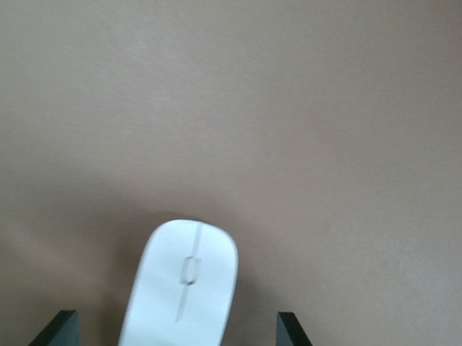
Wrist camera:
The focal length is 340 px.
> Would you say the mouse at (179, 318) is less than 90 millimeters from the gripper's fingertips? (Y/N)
Y
